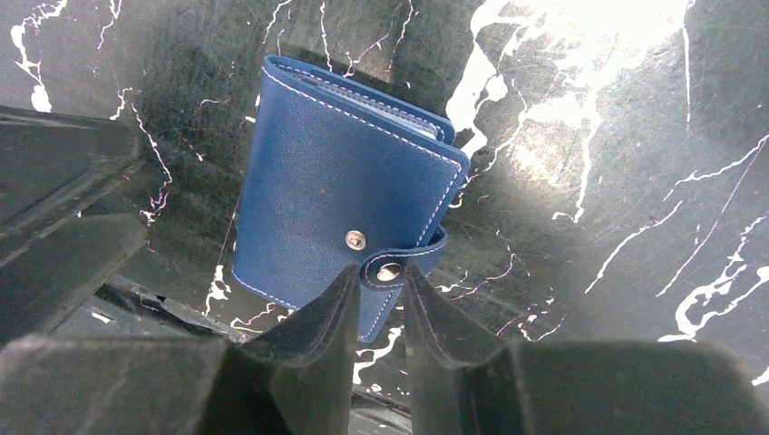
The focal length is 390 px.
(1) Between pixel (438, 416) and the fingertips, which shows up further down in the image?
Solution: In the image, pixel (438, 416) appears further down.
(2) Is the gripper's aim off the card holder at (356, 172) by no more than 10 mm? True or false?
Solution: False.
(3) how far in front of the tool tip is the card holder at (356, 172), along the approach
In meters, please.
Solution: Approx. 0.022 m.
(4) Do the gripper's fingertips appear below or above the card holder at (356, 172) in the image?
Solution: The gripper's fingertips appear below the card holder at (356, 172) in the image.
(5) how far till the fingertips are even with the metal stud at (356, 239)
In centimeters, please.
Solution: 1.3 cm in the pointing direction.
